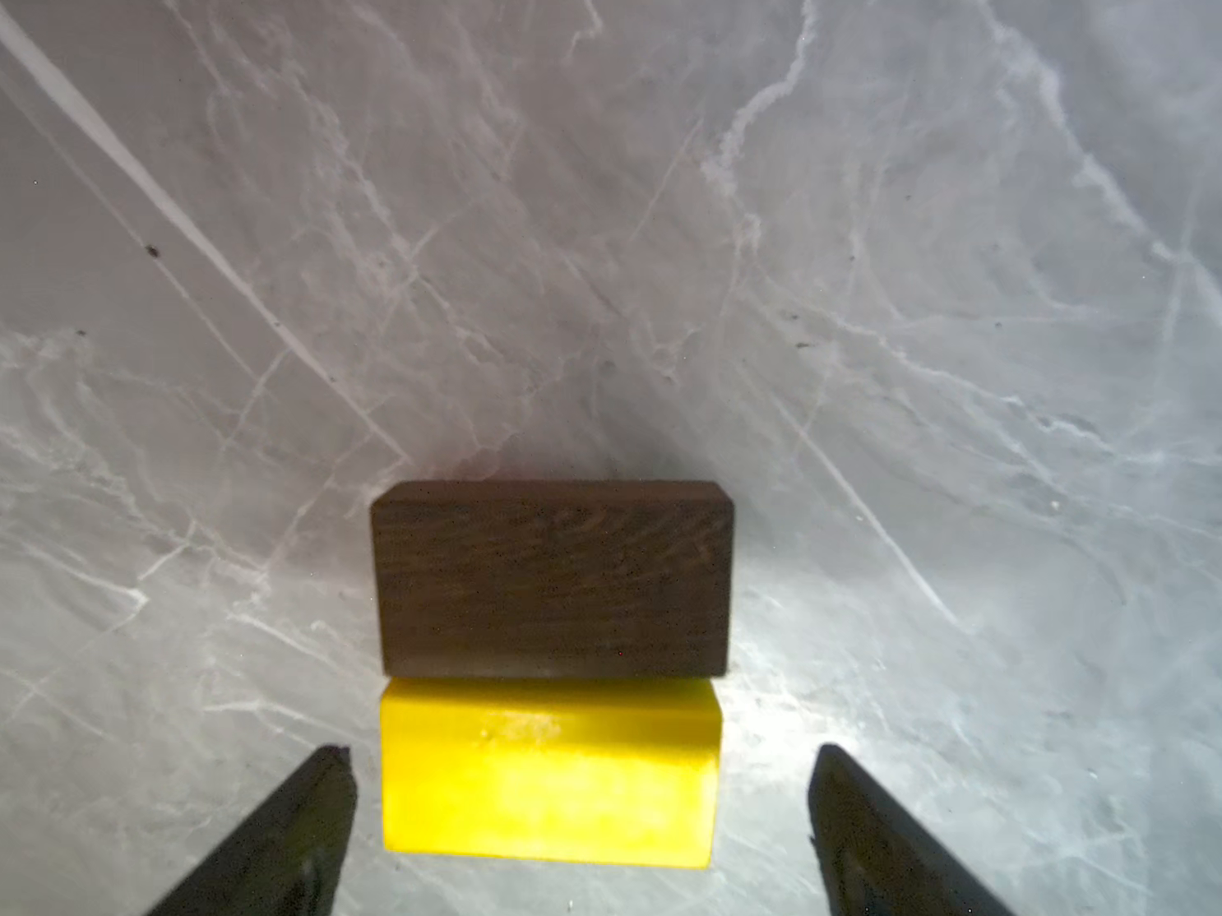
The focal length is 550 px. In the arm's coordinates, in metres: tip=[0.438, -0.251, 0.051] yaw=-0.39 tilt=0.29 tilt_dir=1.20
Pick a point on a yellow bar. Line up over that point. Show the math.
Yellow bar: pixel (570, 771)
Spot straight below the gripper: (575, 767)
Error right in the image ~ -0.001 m
Error up in the image ~ -0.001 m
Image right, in the arm's axes = (cos(yaw), sin(yaw)) = (cos(-0.39), sin(-0.39)) = (0.925, -0.380)
Image up, in the arm's axes = (-sin(yaw), cos(yaw)) = (0.380, 0.925)
Move = error right * image right + error up * image up = -0.001 * (0.925, -0.380) + (-0.001) * (0.380, 0.925) = (-0.001, -0.001) m
New position = tip + move = (0.438, -0.251) + (-0.001, -0.001) = (0.437, -0.252) m
Distance to move = sqrt((-0.001)**2 + (-0.001)**2) = 0.001 m
Lined up already (within 0.02 m)? 0.001 < 0.02, so yes
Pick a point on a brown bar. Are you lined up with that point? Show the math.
Brown bar: pixel (531, 580)
Spot straight below the gripper: (575, 767)
Error right in the image ~ -0.007 m
Error up in the image ~ 0.033 m
Image right, in the arm's axes = (cos(yaw), sin(yaw)) = (cos(-0.39), sin(-0.39)) = (0.925, -0.380)
Image up, in the arm's axes = (-sin(yaw), cos(yaw)) = (0.380, 0.925)
Move = error right * image right + error up * image up = -0.007 * (0.925, -0.380) + 0.033 * (0.380, 0.925) = (0.006, 0.033) m
New position = tip + move = (0.438, -0.251) + (0.006, 0.033) = (0.444, -0.218) m
Distance to move = sqrt(0.006**2 + 0.033**2) = 0.034 m
Lined up (within 0.02 m)? 0.034 >= 0.02, so no
